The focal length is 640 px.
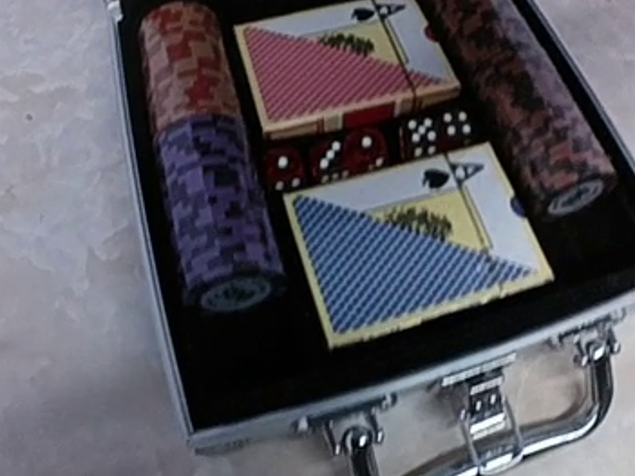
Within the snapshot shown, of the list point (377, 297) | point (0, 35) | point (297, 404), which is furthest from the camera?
point (0, 35)

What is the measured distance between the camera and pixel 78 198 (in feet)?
0.918

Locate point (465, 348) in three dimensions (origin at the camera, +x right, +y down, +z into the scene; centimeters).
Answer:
(5.1, 3.9, 21.6)

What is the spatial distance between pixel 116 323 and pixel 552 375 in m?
0.178

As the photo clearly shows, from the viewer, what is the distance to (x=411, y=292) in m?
0.231

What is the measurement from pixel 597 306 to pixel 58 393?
212 millimetres

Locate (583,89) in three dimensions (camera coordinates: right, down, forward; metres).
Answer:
(0.119, -0.066, 0.265)

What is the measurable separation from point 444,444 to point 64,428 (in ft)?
0.485

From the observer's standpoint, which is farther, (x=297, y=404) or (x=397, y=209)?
(x=397, y=209)

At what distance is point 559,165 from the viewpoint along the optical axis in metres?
0.236

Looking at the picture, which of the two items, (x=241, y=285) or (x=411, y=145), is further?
(x=411, y=145)

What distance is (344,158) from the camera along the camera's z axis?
0.264 m

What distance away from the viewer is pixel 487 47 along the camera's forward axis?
0.870 feet

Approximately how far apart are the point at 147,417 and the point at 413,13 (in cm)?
21.7

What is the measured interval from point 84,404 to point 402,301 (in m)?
0.131

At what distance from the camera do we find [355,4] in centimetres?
29.6

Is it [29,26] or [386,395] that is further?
[29,26]

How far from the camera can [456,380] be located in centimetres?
21.5

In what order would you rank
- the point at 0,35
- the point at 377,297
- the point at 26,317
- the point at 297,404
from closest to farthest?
the point at 297,404
the point at 377,297
the point at 26,317
the point at 0,35

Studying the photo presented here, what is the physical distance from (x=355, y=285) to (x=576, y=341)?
0.084 metres

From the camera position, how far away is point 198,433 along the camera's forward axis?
20.3 cm

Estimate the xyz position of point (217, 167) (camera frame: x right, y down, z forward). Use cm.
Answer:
(-3.7, -2.6, 23.5)

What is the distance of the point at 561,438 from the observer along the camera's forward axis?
221mm
